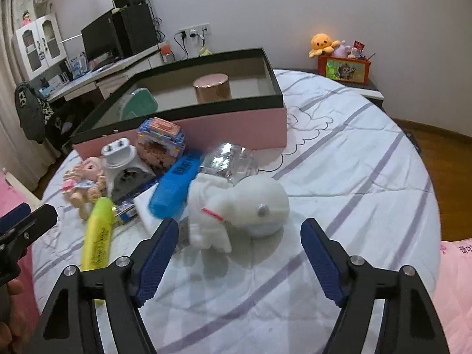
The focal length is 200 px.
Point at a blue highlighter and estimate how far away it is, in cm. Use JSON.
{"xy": [170, 193], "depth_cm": 13.3}
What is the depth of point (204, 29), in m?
1.156
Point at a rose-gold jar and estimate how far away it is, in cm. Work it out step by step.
Location: (212, 88)
Edge pixels: (194, 90), (229, 85)
Apparent size = √((229 - 194)² + (90 - 85)²) = 35 px
Actual size ≈ 4.2 cm
Distance from the camera = focal length × actual size / apparent size = 200 × 4.2 / 35 = 24.0 cm
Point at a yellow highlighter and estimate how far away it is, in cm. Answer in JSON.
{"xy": [96, 247], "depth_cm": 12.9}
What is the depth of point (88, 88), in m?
1.054
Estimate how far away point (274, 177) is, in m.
0.178
